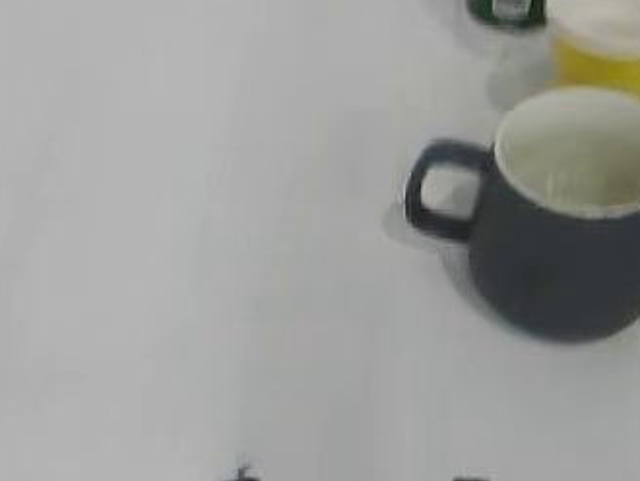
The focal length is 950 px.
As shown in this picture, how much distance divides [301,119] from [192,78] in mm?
76

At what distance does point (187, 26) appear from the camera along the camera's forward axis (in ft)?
2.005

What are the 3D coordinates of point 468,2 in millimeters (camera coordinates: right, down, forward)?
(87, -138, 567)

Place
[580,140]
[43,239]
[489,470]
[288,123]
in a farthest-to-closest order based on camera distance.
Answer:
[288,123] > [43,239] > [580,140] > [489,470]

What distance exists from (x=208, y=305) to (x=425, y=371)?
108 millimetres

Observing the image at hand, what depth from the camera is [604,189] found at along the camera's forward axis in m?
0.444

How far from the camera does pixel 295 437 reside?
0.399 m

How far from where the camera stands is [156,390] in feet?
1.372

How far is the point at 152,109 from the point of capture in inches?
21.84

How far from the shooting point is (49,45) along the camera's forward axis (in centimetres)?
60.1

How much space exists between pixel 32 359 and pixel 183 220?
0.106 m

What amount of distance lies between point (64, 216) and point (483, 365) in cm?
22.9

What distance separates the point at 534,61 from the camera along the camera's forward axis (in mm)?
571

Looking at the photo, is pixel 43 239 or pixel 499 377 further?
pixel 43 239

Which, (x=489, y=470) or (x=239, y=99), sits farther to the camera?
(x=239, y=99)

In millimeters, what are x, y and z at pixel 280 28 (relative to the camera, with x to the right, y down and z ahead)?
(-25, -132, 606)

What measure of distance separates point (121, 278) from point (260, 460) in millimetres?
126

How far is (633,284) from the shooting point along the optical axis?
0.403 m

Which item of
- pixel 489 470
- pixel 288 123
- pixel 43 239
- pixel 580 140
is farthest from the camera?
pixel 288 123

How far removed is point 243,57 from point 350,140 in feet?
0.332

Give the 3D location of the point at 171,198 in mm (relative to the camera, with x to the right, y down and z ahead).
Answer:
(-78, -22, 504)

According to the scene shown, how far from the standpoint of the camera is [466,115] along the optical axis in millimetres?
543

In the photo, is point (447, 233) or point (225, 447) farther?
point (447, 233)
